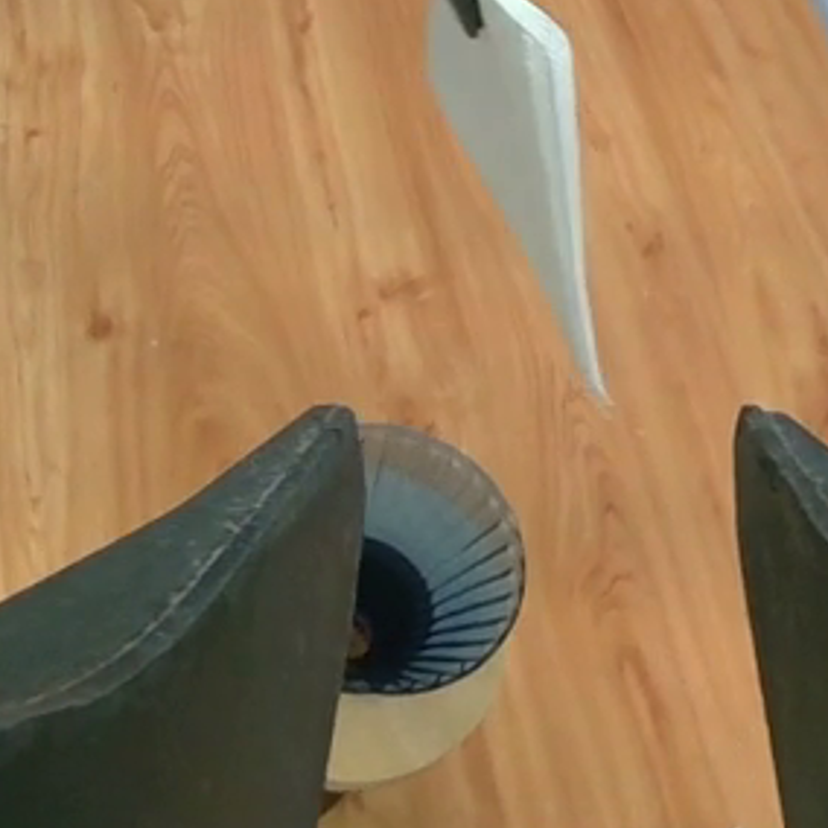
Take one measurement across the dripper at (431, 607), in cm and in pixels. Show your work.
True size ≈ 11.4 cm
Edges: (415, 773), (448, 445)
Size in pixels = √((448 − 415)² + (773 − 445)²) = 330 px
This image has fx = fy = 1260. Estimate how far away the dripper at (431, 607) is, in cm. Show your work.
Depth = focal length × true size / size in pixels = 1260 × 11.4 / 330 = 43.5 cm
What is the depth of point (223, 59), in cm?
77.7
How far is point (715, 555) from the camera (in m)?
0.70
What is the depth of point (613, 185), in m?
0.84
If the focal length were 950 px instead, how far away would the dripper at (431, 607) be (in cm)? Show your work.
Depth = focal length × true size / size in pixels = 950 × 11.4 / 330 = 32.8 cm
